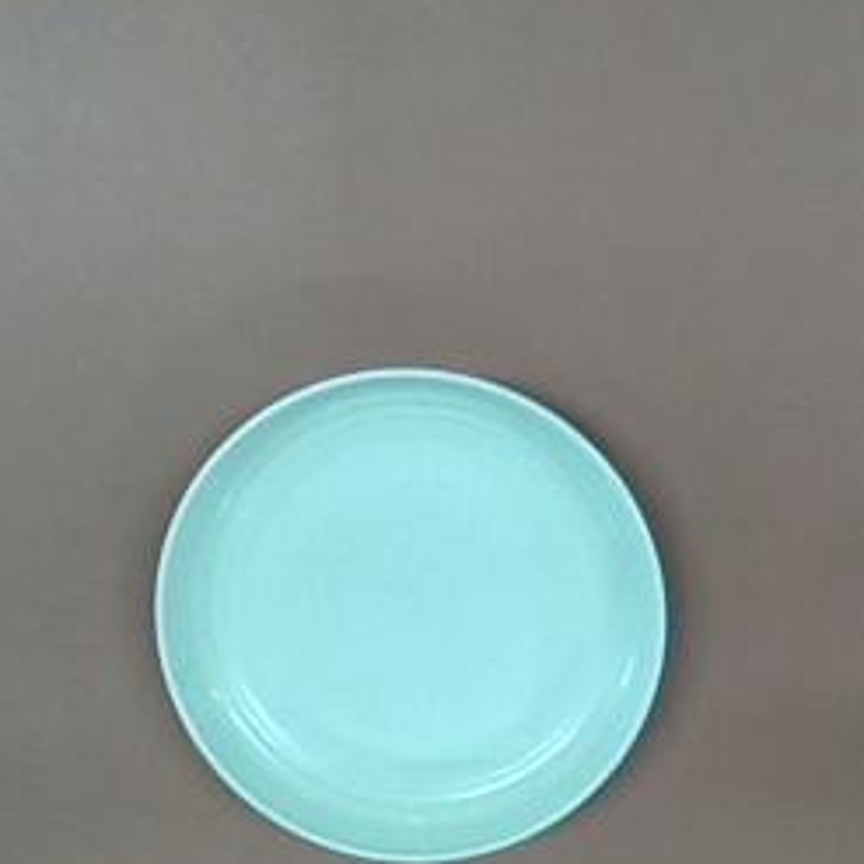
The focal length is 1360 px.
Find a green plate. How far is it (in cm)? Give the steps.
Position in the image: (411, 613)
Endpoints: (155, 615), (669, 615)
Size in the image = 669 - 155 = 514 px
Physical size: about 20.1 cm
Distance = focal length * physical size / size in the image = 1360 * 20.1 / 514 = 53.2 cm
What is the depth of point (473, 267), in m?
0.523
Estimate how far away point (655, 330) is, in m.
0.525
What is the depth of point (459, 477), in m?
0.532
